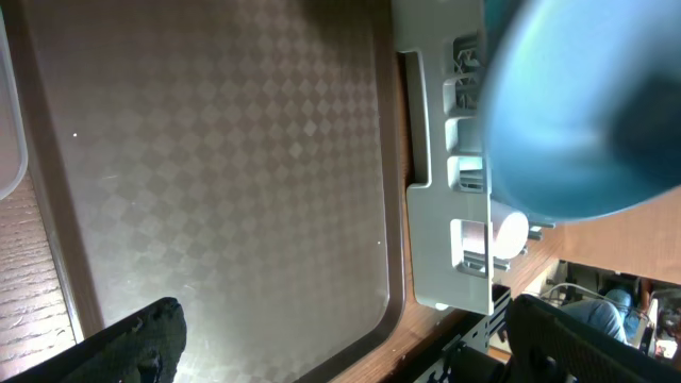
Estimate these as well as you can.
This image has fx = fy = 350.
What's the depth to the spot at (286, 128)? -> Close to 296 mm.
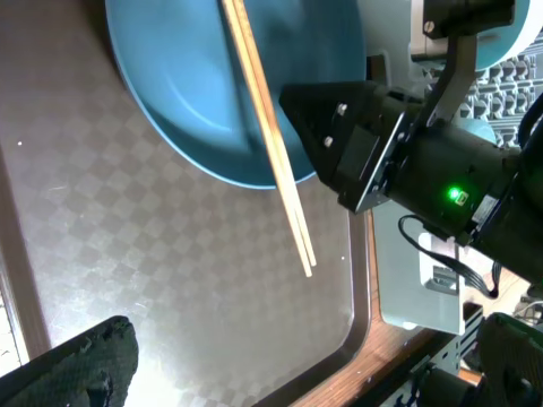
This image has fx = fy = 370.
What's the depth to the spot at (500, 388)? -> Close to 78 mm.
